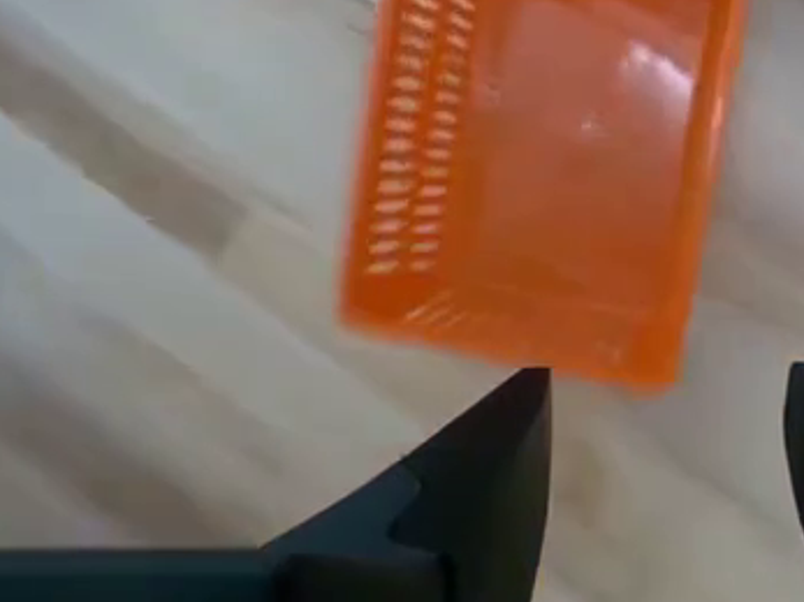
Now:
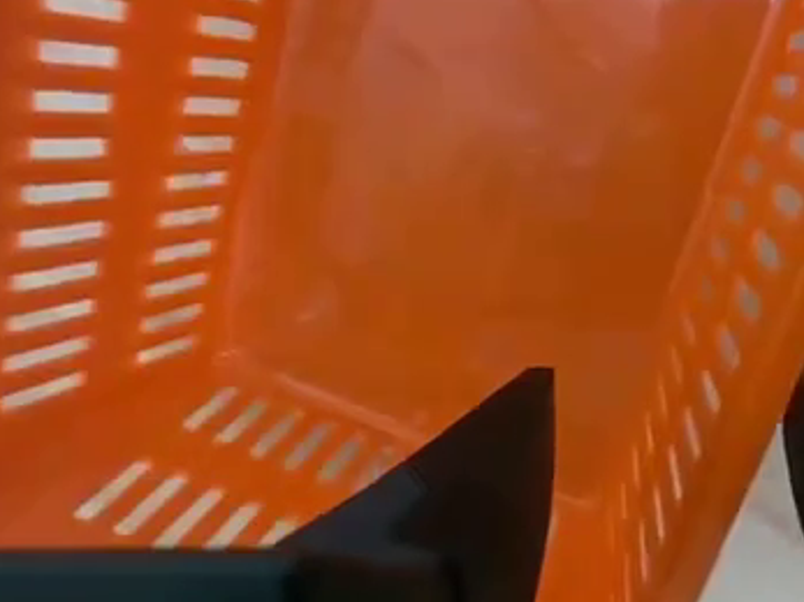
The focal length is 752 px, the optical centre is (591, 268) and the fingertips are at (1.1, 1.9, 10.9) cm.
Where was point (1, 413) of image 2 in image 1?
[368, 274]
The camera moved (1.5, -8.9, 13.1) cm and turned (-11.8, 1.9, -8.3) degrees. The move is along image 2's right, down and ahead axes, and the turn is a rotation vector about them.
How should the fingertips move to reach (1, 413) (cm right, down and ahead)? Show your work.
In image 1: (368, 274)
Lens distortion: small
With the camera's turn undone = (368, 274) rotated by (11.8, -1.9, 8.3) degrees = (348, 81)
Shift in x = 348 - 1 = 347 px
Pixels from centre = 348 - 591 = -243 px
Depth = (focal length * move right - pixels from centre * move ahead) / shift = (752 * 1.5 - (-243) * 13.1) / 347 = (1128 - (-3183.3)) / 347 = 4311.3 / 347 = 12.4 cm
Right of the camera ≈ -9.9 cm
Down from the camera ≈ 2.4 cm
From the fingertips = (right, down, depth) - fingertips = (-9.9, 2.4, 12.4) - (1.1, 1.9, 10.9) = (-11.0, 0.5, 1.5) cm
Would closing now pinch that exact spot? no
